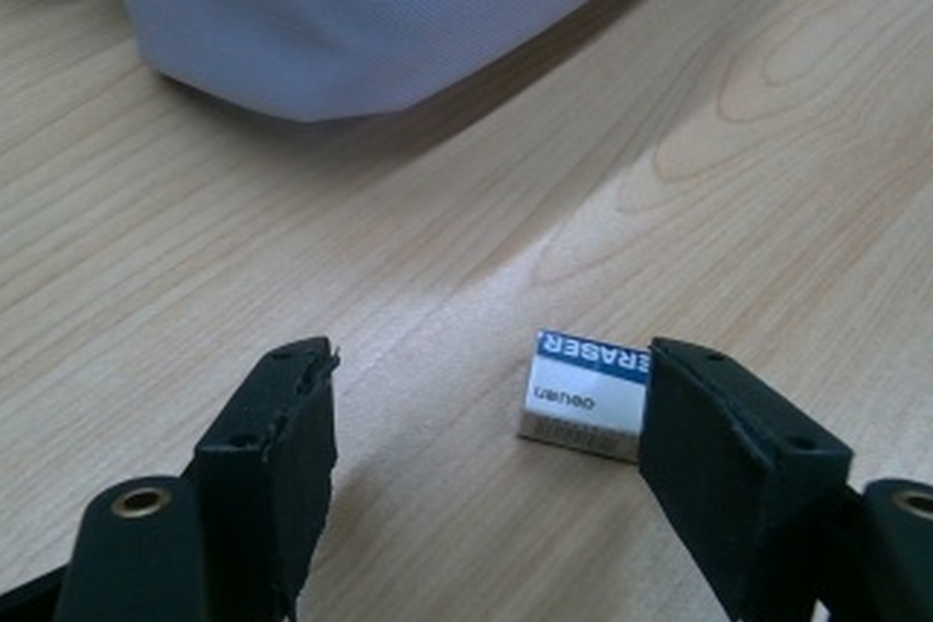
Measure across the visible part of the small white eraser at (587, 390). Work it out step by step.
Actual size ≈ 2.1 cm
Edges: (575, 448), (598, 340)
Size in pixels = √((598 − 575)² + (448 − 340)²) = 110 px
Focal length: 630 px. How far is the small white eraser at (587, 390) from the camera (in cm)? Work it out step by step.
Depth = focal length × actual size / size in pixels = 630 × 2.1 / 110 = 12.0 cm
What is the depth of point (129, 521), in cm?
6.2
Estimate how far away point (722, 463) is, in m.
0.075
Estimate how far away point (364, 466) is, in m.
0.116
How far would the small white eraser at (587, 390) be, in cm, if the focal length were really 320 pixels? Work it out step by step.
Depth = focal length × actual size / size in pixels = 320 × 2.1 / 110 = 6.1 cm
